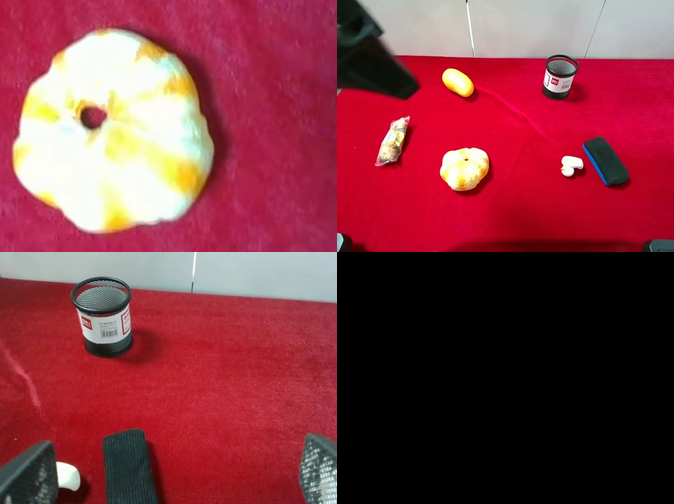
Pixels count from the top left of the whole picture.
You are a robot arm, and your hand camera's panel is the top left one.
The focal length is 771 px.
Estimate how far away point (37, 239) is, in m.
0.45
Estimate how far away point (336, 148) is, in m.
0.44
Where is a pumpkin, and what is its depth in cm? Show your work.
Pixel: (112, 131)
Edges: (40, 79), (199, 194)
Apparent span = sqrt((199 - 40)**2 + (194 - 79)**2) = 196 px
True span ~ 11.1 cm
Depth = focal length * true span / apparent span = 771 * 11.1 / 196 = 43.7 cm
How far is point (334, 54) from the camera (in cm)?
44.2
